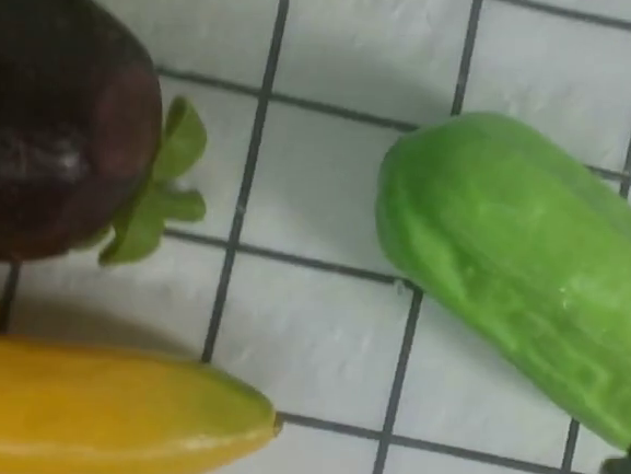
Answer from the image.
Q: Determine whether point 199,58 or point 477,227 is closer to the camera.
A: point 477,227
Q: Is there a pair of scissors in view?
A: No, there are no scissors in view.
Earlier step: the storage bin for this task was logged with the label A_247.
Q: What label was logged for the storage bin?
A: The storage bin was logged with the label A_247.
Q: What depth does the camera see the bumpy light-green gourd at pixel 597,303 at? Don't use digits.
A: eight inches
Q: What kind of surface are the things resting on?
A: They are resting on a white surface marked with a grid of dark lines.
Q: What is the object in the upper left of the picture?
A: It is a dark purple, glossy piece of produce with a green leafy cap, which looks like an eggplant or a mangosteen.
